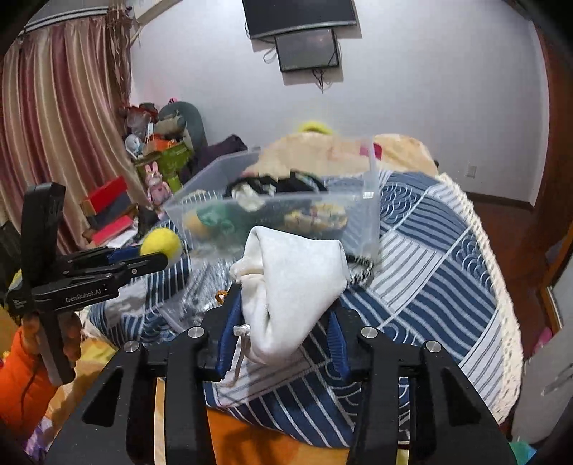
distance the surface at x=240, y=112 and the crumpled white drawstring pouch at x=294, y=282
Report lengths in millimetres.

1739mm

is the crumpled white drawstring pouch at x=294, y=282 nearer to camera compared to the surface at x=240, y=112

yes

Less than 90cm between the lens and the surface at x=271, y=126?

no

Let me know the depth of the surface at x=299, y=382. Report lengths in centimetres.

12.4cm

